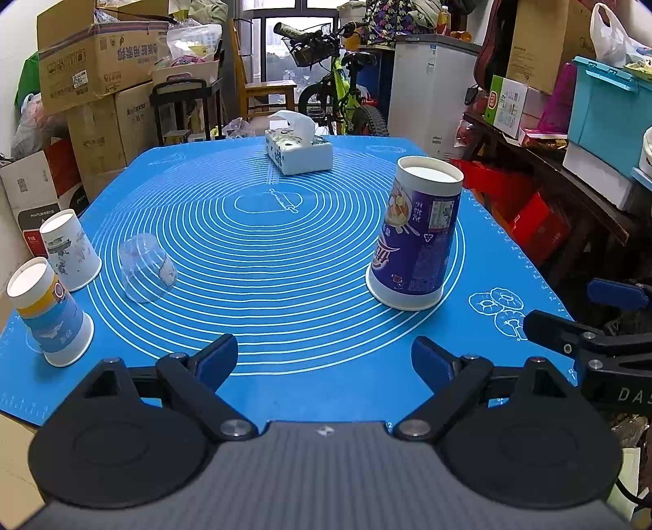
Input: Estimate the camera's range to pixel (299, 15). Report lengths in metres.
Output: 2.198 metres
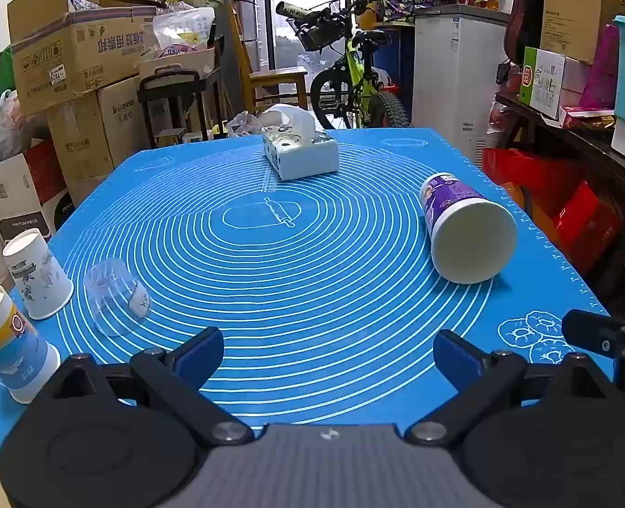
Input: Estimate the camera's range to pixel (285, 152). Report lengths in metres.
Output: 0.455 metres
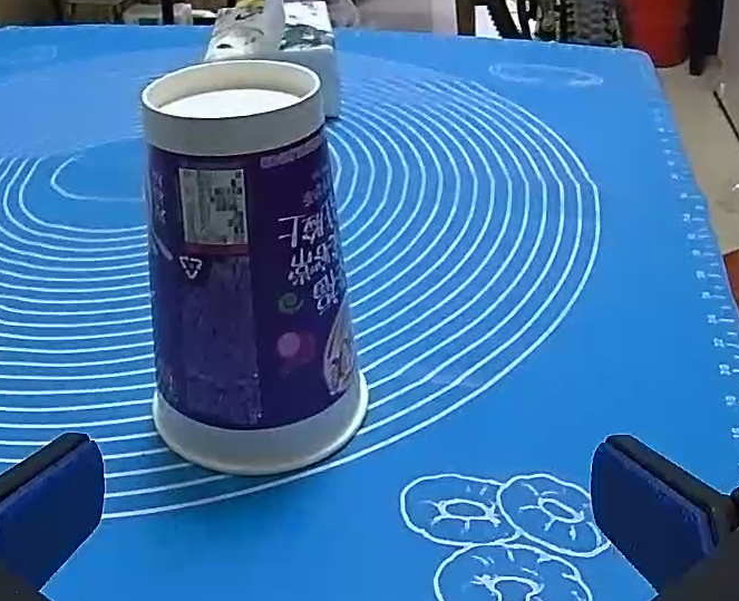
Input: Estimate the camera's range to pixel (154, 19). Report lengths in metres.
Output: 1.022 metres
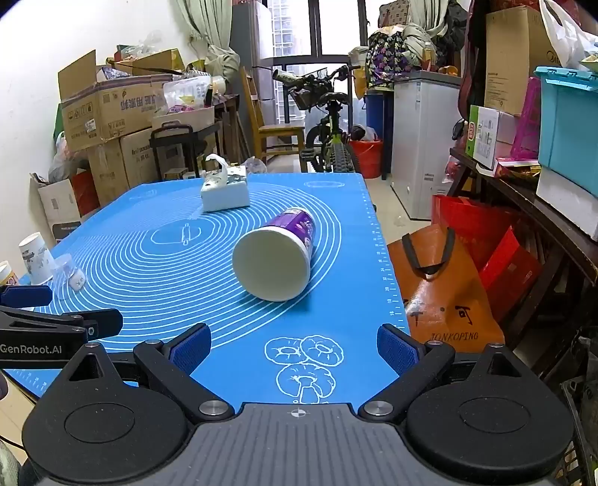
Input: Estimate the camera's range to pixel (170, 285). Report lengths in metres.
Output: 0.326 metres
